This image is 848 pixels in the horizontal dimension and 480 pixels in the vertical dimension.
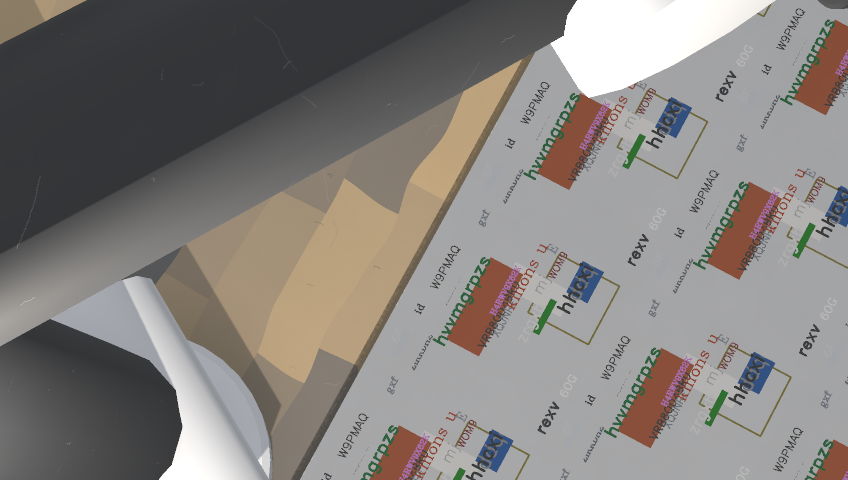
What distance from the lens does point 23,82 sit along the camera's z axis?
794 millimetres

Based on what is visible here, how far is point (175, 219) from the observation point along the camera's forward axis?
0.808 meters

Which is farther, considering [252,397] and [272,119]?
[252,397]

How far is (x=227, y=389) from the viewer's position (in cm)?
141.7

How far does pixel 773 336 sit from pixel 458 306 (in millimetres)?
280

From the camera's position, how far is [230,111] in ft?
2.638

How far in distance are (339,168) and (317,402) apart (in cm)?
12.8

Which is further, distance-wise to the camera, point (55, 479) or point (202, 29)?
point (55, 479)

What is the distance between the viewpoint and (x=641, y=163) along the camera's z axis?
2.431m

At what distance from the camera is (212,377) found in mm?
1418

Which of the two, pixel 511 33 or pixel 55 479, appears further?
pixel 55 479

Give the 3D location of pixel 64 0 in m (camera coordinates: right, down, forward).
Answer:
(-0.197, -0.132, 1.493)

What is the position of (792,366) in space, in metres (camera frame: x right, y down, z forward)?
(0.325, 0.112, 2.397)

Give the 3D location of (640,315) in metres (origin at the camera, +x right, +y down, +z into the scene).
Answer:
(0.191, 0.067, 2.404)

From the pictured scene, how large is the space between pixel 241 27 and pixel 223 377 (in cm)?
62.8

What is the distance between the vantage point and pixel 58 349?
1038 millimetres

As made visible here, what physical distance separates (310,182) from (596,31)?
63.3 cm

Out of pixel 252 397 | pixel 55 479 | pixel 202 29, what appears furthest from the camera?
pixel 252 397

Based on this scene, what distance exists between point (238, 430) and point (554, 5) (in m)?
0.494

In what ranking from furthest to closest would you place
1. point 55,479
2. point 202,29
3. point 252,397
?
point 252,397, point 55,479, point 202,29

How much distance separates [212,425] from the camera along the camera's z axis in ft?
4.174

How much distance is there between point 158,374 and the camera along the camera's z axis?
4.116 ft

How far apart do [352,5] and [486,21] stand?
0.152 ft
